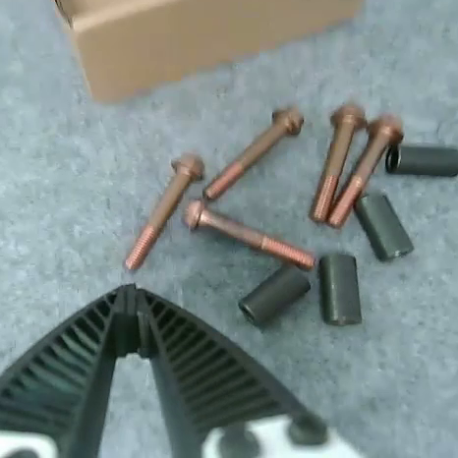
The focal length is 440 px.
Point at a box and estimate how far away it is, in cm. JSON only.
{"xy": [140, 37], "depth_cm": 24.5}
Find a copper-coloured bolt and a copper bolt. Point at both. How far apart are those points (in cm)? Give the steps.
Copper-coloured bolt: at (188, 167), depth ≈ 25.2 cm
Copper bolt: at (286, 119), depth ≈ 26.0 cm
Gap across the image ≈ 6.5 cm
Depth gap = 26.0 − 25.2 = 0.8 cm
Distance = √(gap across the image² + depth gap²) = √(6.5² + 0.8²) = 6.5 cm
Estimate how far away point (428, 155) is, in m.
0.244
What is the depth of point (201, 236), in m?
0.251
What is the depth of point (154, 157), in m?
0.273
